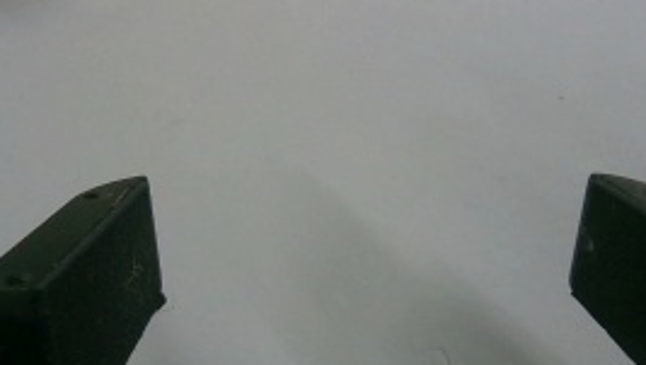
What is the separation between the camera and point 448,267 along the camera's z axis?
0.461 feet

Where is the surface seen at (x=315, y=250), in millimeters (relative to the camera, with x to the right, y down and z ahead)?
(-2, 20, 153)

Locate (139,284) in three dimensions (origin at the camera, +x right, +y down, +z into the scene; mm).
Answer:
(-33, 18, 94)

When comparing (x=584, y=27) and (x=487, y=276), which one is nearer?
(x=487, y=276)

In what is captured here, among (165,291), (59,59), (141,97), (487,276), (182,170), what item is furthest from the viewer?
(59,59)

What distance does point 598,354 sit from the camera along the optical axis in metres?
0.12

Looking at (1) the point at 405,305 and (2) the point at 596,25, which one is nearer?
(1) the point at 405,305

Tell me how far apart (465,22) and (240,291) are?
0.392ft

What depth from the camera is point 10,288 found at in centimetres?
6.6

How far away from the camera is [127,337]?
0.289ft

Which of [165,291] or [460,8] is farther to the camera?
[460,8]

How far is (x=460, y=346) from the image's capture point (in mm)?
129

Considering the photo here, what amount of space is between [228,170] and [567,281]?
0.11 metres

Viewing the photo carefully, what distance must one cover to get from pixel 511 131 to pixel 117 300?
12.2cm

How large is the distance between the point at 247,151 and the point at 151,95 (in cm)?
5.3

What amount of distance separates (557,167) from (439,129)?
0.04m

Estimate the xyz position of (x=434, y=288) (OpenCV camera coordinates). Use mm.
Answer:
(30, 28, 138)

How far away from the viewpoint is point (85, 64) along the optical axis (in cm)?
22.4

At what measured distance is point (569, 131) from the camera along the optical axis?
0.506ft

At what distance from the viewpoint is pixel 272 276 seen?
0.15 m

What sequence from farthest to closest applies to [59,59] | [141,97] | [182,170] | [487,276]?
[59,59] > [141,97] > [182,170] > [487,276]

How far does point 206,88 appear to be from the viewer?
0.654ft
